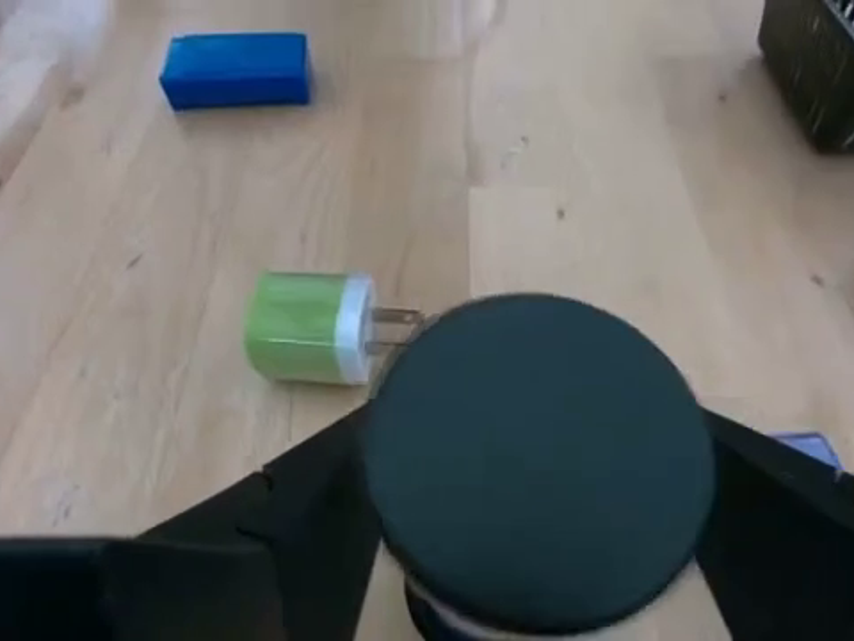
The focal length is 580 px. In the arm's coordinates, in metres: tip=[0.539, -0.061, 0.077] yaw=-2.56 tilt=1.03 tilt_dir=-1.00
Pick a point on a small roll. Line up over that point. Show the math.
Small roll: pixel (536, 449)
Spot straight below the gripper: (526, 422)
Gap right in the image ≈ -0.003 m
Gap up in the image ≈ -0.021 m
Image right, in the arm's axes = (cos(yaw), sin(yaw)) = (cos(-2.56), sin(-2.56)) = (-0.836, -0.549)
Image up, in the arm's axes = (-sin(yaw), cos(yaw)) = (0.549, -0.836)
Move = gap right · image right + gap up · image up = -0.003 · (-0.836, -0.549) + (-0.021) · (0.549, -0.836) = (-0.009, 0.019) m
Target = tip + move = (0.539, -0.061) + (-0.009, 0.019) = (0.530, -0.042) m
Length of the move = √((-0.009)² + 0.019²) = 0.021 m
Lined up before moving (within 0.02 m)? 0.021 ≥ 0.02, so no
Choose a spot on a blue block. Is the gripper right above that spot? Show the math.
Blue block: pixel (237, 70)
Spot straight below the gripper: (526, 422)
Gap right in the image ≈ -0.113 m
Gap up in the image ≈ 0.190 m
Image right, in the arm's axes = (cos(yaw), sin(yaw)) = (cos(-2.56), sin(-2.56)) = (-0.836, -0.549)
Image up, in the arm's axes = (-sin(yaw), cos(yaw)) = (0.549, -0.836)
Move = gap right · image right + gap up · image up = -0.113 · (-0.836, -0.549) + 0.190 · (0.549, -0.836) = (0.199, -0.097) m
Target = tip + move = (0.539, -0.061) + (0.199, -0.097) = (0.738, -0.158) m
Length of the move = √(0.199² + (-0.097)²) = 0.221 m
Lined up (within 0.02 m)? 0.221 ≥ 0.02, so no
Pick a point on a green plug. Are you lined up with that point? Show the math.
Green plug: pixel (312, 328)
Spot straight below the gripper: (526, 422)
Gap right in the image ≈ -0.056 m
Gap up in the image ≈ 0.049 m
Image right, in the arm's axes = (cos(yaw), sin(yaw)) = (cos(-2.56), sin(-2.56)) = (-0.836, -0.549)
Image up, in the arm's axes = (-sin(yaw), cos(yaw)) = (0.549, -0.836)
Move = gap right · image right + gap up · image up = -0.056 · (-0.836, -0.549) + 0.049 · (0.549, -0.836) = (0.074, -0.010) m
Target = tip + move = (0.539, -0.061) + (0.074, -0.010) = (0.613, -0.071) m
Length of the move = √(0.074² + (-0.010)²) = 0.075 m
Lined up (within 0.02 m)? 0.075 ≥ 0.02, so no
